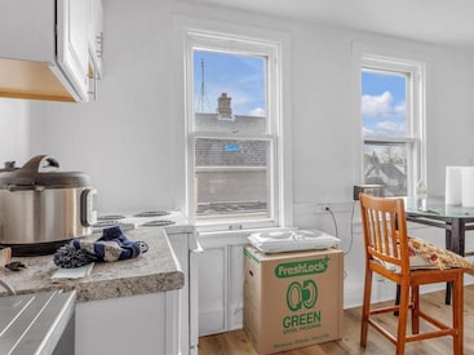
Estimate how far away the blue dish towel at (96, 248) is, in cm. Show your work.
Edges: (53, 258), (147, 243)
Physical span ≈ 26.0 cm
Apparent span = √((147 − 53)² + (258 − 243)²) = 95 px
Focal length ≈ 370 px
Depth = focal length × physical span ÷ apparent span = 370 × 26.0 ÷ 95 = 101.3 cm
